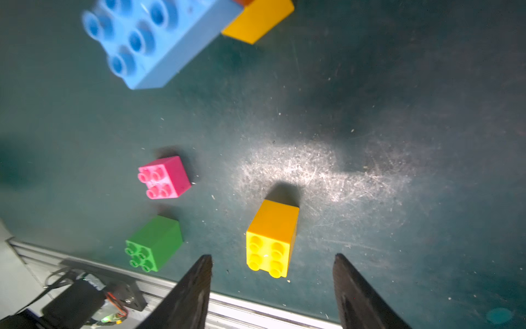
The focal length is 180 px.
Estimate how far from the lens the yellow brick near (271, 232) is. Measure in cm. 13.1 centimeters
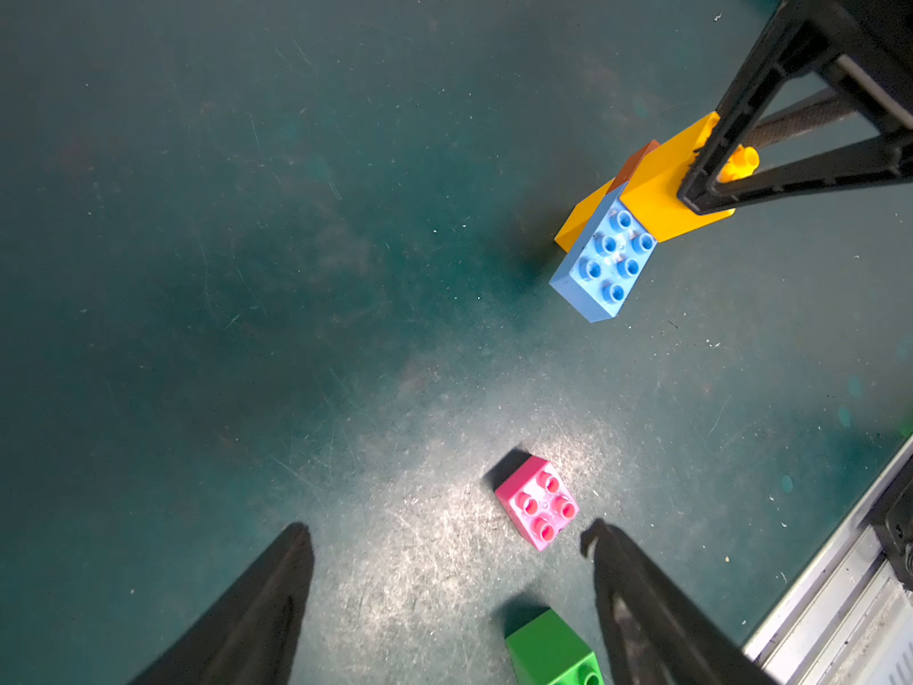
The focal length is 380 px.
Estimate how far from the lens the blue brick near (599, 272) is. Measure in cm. 17.8 centimeters
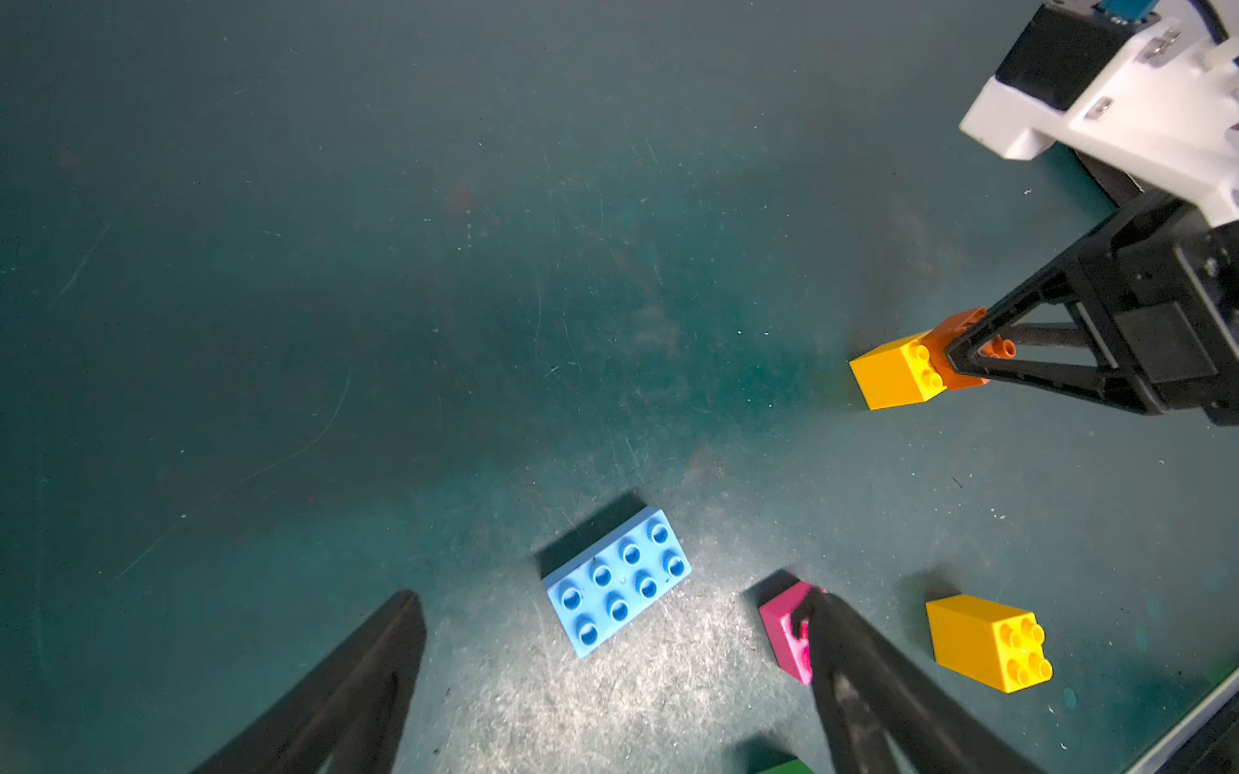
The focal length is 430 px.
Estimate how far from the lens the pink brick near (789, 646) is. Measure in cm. 21.3 centimeters
